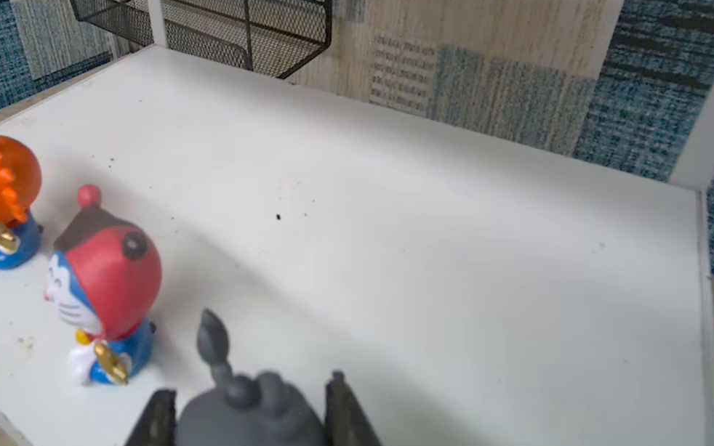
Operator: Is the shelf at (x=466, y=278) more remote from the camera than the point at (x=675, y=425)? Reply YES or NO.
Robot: YES
